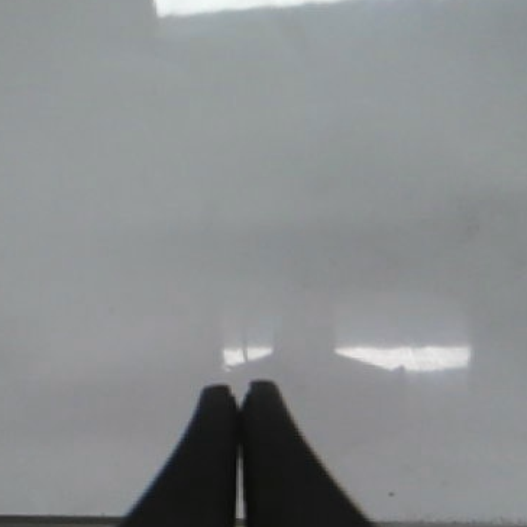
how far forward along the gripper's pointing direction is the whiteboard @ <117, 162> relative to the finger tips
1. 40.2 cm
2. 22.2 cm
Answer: 2. 22.2 cm
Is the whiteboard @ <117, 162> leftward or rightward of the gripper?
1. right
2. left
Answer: 2. left
